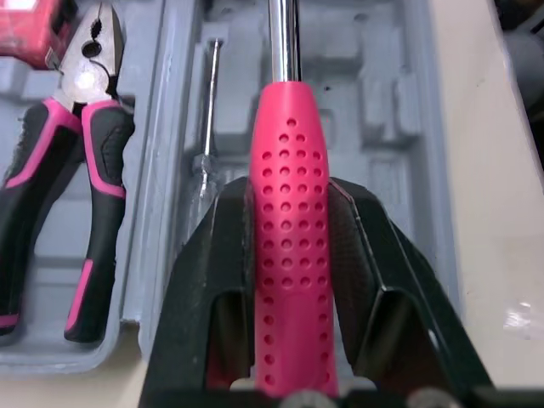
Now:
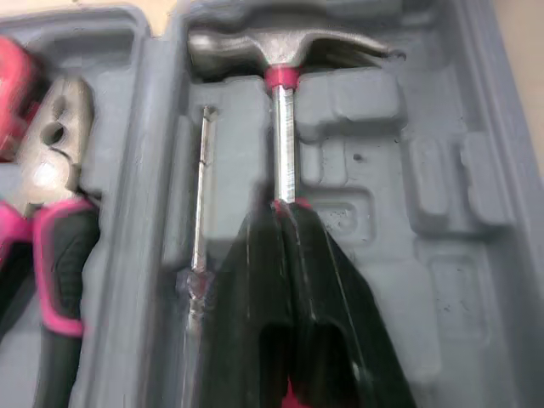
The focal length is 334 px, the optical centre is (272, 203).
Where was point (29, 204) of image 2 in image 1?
[74, 103]
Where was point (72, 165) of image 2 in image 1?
[110, 75]
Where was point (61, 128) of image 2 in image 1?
[99, 45]
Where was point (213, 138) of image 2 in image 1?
[222, 63]
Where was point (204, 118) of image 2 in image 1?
[215, 47]
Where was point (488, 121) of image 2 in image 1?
[417, 70]
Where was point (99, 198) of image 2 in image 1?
[132, 104]
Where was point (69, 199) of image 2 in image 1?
[109, 100]
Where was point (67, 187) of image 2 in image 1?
[106, 91]
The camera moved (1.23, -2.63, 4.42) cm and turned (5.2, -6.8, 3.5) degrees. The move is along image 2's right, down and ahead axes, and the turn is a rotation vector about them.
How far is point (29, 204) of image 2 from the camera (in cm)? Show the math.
Match in image 1: (74, 103)
Lens distortion: small
With the camera's turn undone = (74, 103) rotated by (-5.2, 6.8, -3.5) degrees = (123, 150)
Shift in x = 123 − 29 = 94 px
Pixels from centre = 123 − 272 = -149 px
Depth = (focal length × move right − pixels from centre × move ahead) / shift = (334 × 1.23 − (-149) × 4.42) / 94 = (410.82 − (-658.58)) / 94 = 1069.4 / 94 = 11.4 cm
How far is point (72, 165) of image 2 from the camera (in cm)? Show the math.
Match in image 1: (110, 75)
Lens distortion: small
With the camera's turn undone = (110, 75) rotated by (-5.2, 6.8, -3.5) degrees = (154, 122)
Shift in x = 154 − 72 = 82 px
Pixels from centre = 154 − 272 = -118 px
Depth = (focal length × move right − pixels from centre × move ahead) / shift = (334 × 1.23 − (-118) × 4.42) / 82 = (410.82 − (-521.56)) / 82 = 932.38 / 82 = 11.4 cm
